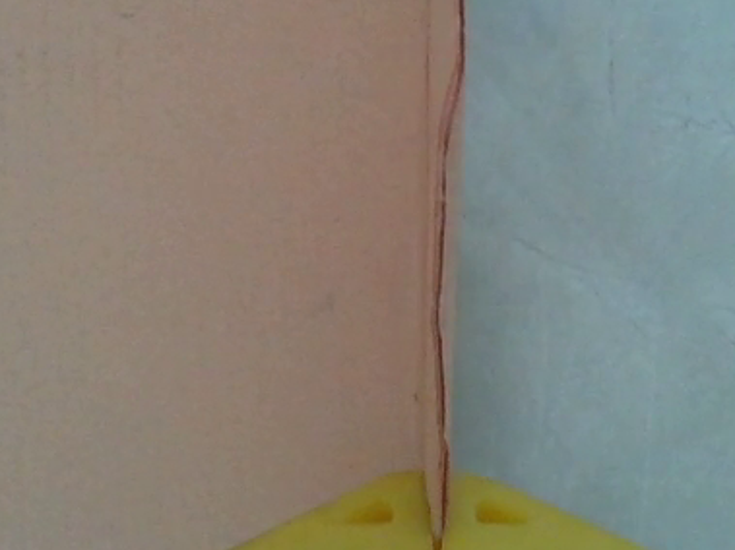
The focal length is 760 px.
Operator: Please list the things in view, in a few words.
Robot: Tan cardboard, pale blue-grey surface, yellow gripper fingers.
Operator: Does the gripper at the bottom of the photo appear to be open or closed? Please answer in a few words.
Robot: It appears closed.
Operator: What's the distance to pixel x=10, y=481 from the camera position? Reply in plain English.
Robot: 13.1 cm or so.
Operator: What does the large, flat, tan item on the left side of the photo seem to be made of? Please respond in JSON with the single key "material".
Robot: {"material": "cardboard"}
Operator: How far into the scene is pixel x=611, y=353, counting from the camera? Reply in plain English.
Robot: 14.1 cm, roughly.
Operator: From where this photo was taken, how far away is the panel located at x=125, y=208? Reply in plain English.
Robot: Roughly 12.4 cm.
